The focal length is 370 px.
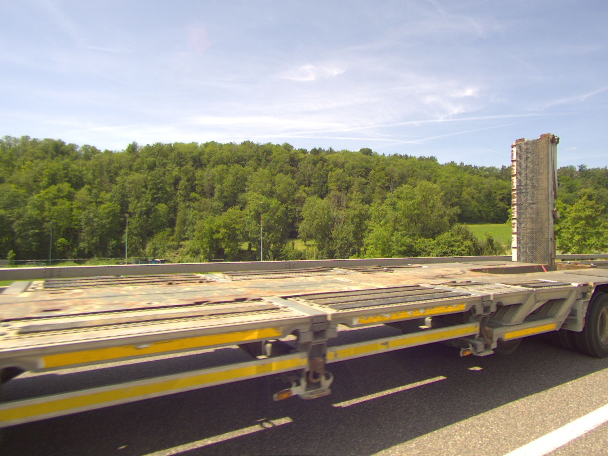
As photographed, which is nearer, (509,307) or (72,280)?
(72,280)

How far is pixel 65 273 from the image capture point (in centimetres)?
195

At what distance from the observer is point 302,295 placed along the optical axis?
3.15 m

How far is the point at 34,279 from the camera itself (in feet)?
6.00

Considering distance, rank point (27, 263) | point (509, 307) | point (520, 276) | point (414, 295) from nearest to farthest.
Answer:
point (27, 263) → point (414, 295) → point (509, 307) → point (520, 276)

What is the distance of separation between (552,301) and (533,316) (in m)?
0.49

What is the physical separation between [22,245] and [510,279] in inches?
184

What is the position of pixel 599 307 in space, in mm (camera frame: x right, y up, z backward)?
(3794, -983, -4904)

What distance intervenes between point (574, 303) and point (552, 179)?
4.75 m

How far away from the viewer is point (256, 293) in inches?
126

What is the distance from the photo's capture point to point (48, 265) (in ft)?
6.14

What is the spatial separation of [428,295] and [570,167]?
7062 mm

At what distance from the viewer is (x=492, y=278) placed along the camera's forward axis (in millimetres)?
4431

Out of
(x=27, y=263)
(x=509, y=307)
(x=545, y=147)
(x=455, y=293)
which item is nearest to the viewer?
(x=27, y=263)

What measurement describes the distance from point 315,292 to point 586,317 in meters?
3.57

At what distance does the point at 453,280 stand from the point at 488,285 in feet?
1.58

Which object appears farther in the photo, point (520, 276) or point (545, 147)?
point (545, 147)

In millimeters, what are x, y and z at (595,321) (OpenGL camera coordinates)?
(4037, -1242, -5291)

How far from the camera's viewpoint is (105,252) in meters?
2.02

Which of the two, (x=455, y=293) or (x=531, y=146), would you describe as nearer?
(x=455, y=293)

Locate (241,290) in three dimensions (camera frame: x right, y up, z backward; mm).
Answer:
(-563, -540, -3361)

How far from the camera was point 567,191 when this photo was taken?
26.6 ft

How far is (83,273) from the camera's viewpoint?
183cm
